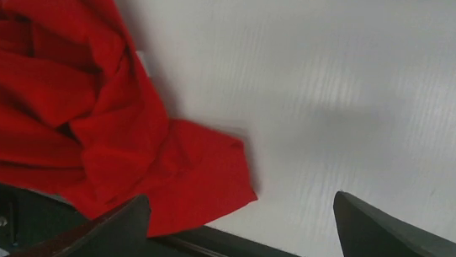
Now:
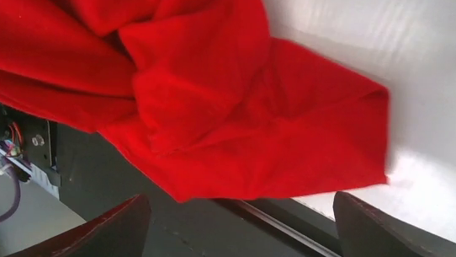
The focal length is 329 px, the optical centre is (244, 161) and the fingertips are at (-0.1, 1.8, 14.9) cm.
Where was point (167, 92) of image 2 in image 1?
[105, 159]
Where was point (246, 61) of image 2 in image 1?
[156, 135]
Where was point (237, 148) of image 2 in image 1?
[160, 194]
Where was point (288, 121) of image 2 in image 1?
[190, 170]
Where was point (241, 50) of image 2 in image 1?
[151, 129]
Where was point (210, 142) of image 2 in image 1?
[138, 190]
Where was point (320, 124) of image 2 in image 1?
[209, 168]
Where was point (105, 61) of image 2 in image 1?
[62, 146]
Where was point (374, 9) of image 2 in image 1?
[230, 97]
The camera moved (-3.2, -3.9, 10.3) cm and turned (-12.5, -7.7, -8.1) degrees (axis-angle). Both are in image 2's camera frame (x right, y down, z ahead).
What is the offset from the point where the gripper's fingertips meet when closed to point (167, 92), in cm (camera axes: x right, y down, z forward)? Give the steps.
In image 1: (105, 159)
Lens distortion: small
Without the rotation = (105, 159) rotated by (12.5, 7.7, 8.1) degrees = (158, 71)
Parallax in y = 71 - 92 = -21 px
Pixels from centre = 71 - 161 = -90 px
Depth = (focal length * move down - pixels from centre * move ahead) / parallax = (329 * (-3.9) - (-90) * 10.3) / (-21) = (-1283.1 - (-927)) / (-21) = -356.1 / (-21) = 17.0 cm
Right of the camera = (x - centre x) * depth / focal length = (167 - 244) * 17.0 / 329 = -4.0 cm
Down from the camera = (y - centre y) * depth / focal length = (92 - 161) * 17.0 / 329 = -3.6 cm
From the fingertips = (right, down, depth) - fingertips = (-4.0, -3.6, 17.0) - (-0.1, 1.8, 14.9) = (-3.9, -5.4, 2.1) cm
Would the fingertips close on that exact spot? no
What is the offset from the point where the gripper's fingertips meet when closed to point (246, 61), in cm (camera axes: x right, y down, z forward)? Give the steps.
In image 1: (156, 135)
Lens distortion: small
Without the rotation = (156, 135) rotated by (12.5, 7.7, 8.1) degrees = (209, 53)
Parallax in x = 209 - 246 = -37 px
Pixels from centre = 209 - 244 = -35 px
Depth = (focal length * move right - pixels from centre * move ahead) / parallax = (329 * (-3.2) - (-35) * 10.3) / (-37) = (-1052.8 - (-360.5)) / (-37) = -692.3 / (-37) = 18.7 cm
Right of the camera = (x - centre x) * depth / focal length = (246 - 244) * 18.7 / 329 = 0.1 cm
Down from the camera = (y - centre y) * depth / focal length = (61 - 161) * 18.7 / 329 = -5.7 cm
From the fingertips = (right, down, depth) - fingertips = (0.1, -5.7, 18.7) - (-0.1, 1.8, 14.9) = (0.2, -7.5, 3.8) cm
Would the fingertips close on that exact spot? no
